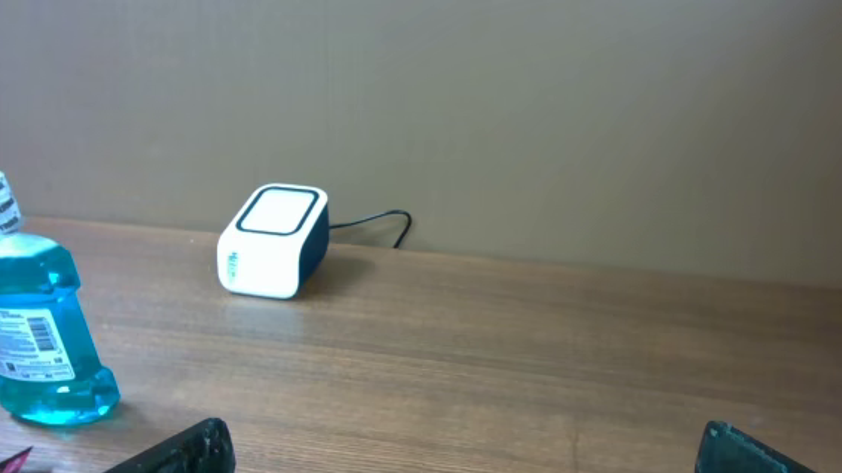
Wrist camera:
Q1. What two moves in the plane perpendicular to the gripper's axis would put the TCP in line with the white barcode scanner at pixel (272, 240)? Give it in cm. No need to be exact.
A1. 20 cm to the left / 11 cm down

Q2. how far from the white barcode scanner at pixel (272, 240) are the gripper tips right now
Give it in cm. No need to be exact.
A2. 45 cm

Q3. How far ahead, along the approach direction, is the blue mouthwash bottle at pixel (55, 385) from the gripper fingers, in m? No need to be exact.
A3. 0.18 m

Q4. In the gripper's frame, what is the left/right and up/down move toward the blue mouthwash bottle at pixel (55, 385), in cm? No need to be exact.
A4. 28 cm to the left / 13 cm down

